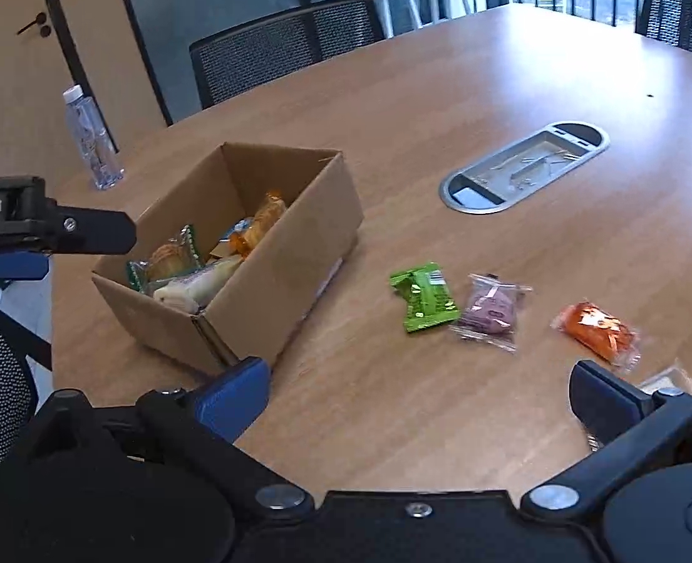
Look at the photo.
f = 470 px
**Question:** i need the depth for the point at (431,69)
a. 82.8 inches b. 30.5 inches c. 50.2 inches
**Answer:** b.

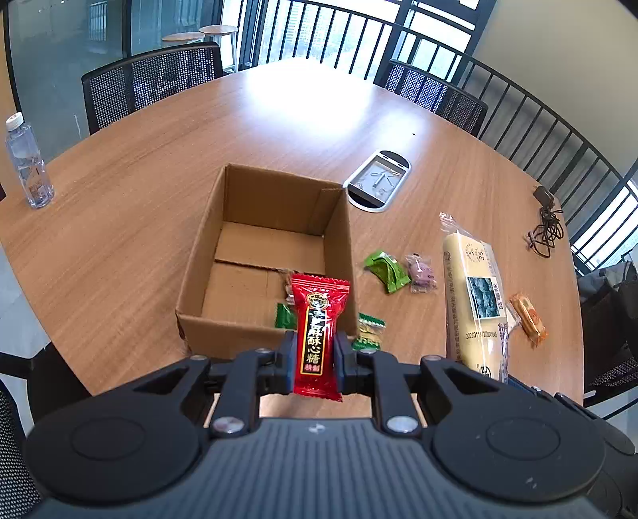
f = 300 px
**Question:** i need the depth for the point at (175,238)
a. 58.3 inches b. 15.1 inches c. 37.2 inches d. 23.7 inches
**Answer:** b.

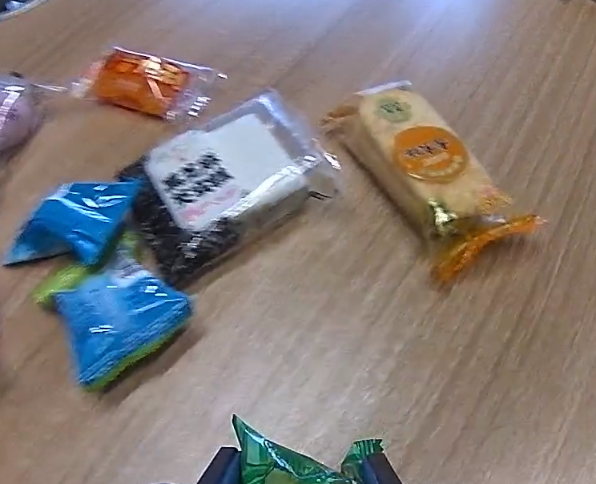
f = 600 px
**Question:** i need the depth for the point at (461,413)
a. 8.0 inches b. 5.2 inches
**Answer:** a.

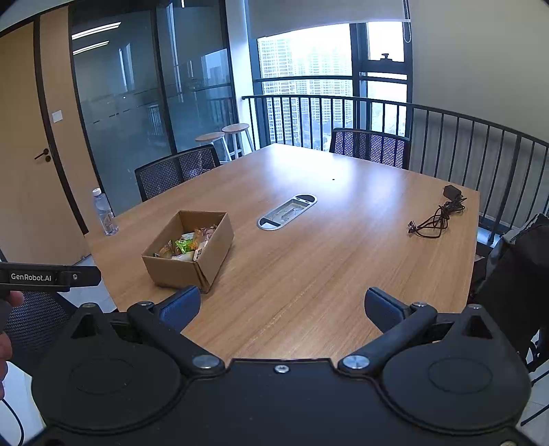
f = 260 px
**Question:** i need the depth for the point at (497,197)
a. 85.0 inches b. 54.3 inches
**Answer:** b.

